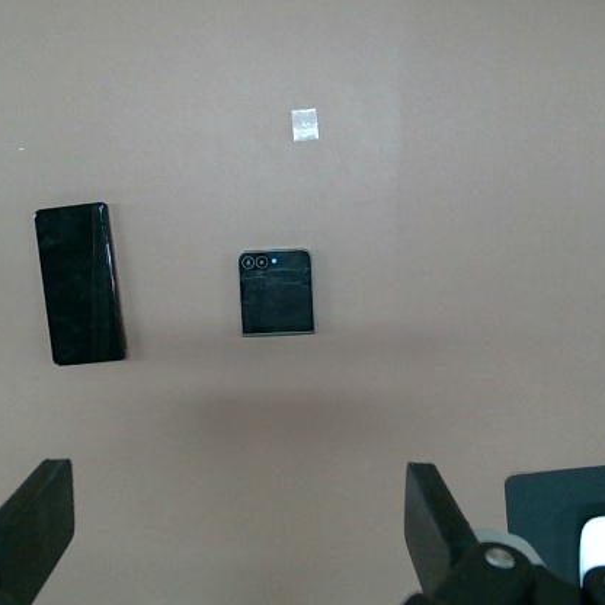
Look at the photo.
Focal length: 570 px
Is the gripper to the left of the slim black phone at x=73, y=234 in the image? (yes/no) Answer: No.
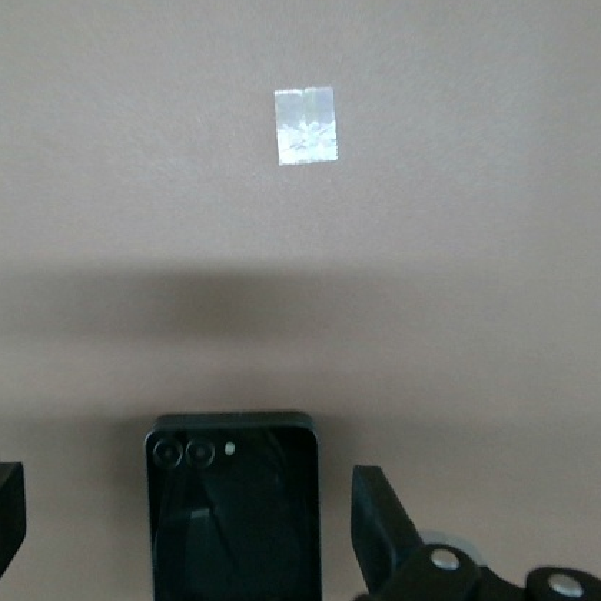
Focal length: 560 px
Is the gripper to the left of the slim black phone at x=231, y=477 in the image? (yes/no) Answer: Yes.
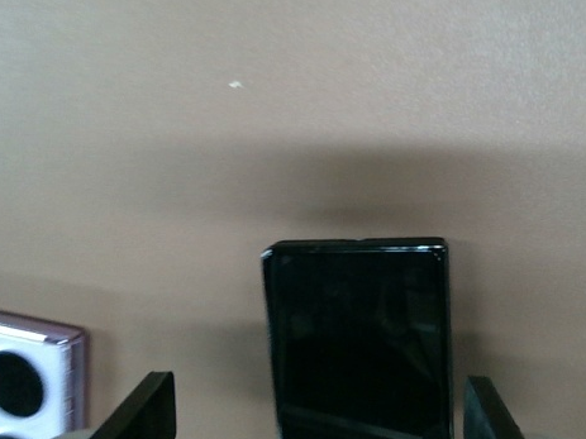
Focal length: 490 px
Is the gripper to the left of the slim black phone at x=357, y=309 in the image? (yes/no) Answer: Yes.
